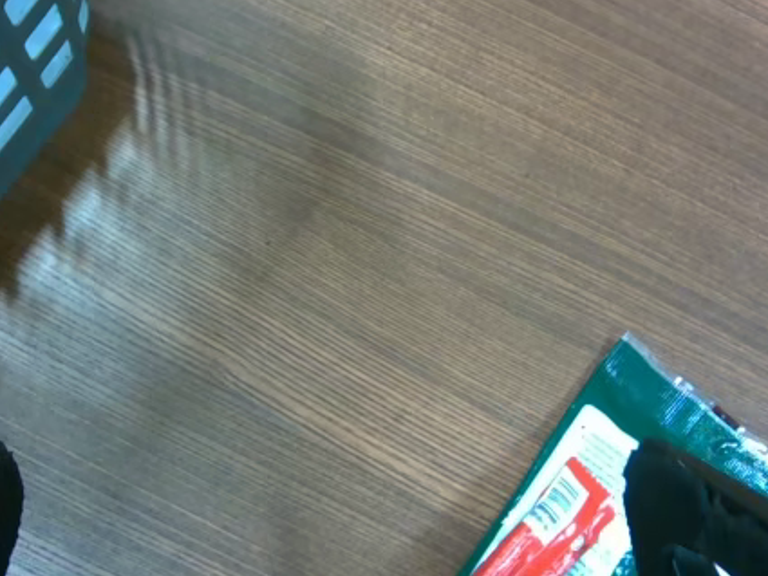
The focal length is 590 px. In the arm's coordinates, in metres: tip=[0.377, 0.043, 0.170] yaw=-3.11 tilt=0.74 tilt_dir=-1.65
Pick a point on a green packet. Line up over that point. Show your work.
Green packet: at (636, 403)
Where the gripper would land: (281, 449)
Error right in the image ≈ 0.176 m
Error up in the image ≈ 0.023 m
Image right, in the arm's axes = (cos(yaw), sin(yaw)) = (cos(-3.11), sin(-3.11)) = (-1.000, -0.032)
Image up, in the arm's axes = (-sin(yaw), cos(yaw)) = (0.032, -1.000)
Move = error right * image right + error up * image up = 0.176 * (-1.000, -0.032) + 0.023 * (0.032, -1.000) = (-0.175, -0.029) m
Goal = tip + move = (0.377, 0.043) + (-0.175, -0.029) = (0.202, 0.014) m
Distance to move = sqrt((-0.175)^2 + (-0.029)^2) = 0.177 m
Lined up before the move (within 0.02 m)? 0.177 >= 0.02, so no
